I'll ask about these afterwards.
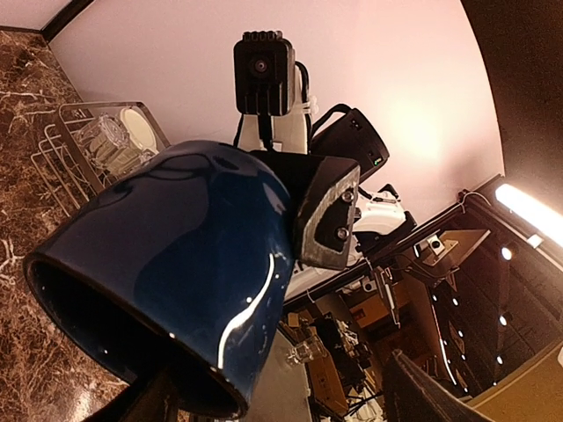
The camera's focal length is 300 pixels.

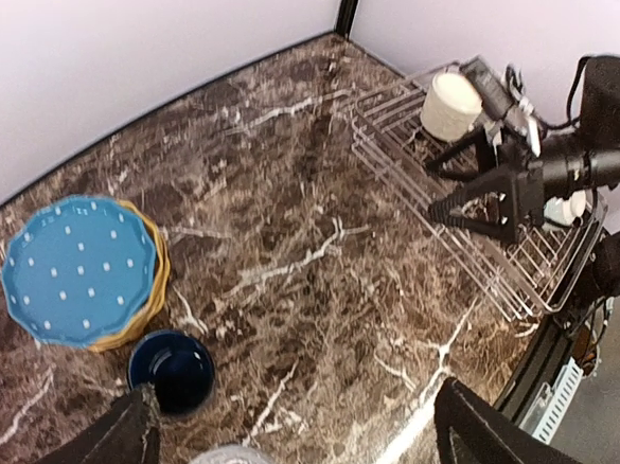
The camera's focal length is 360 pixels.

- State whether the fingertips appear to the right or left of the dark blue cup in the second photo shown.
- Right
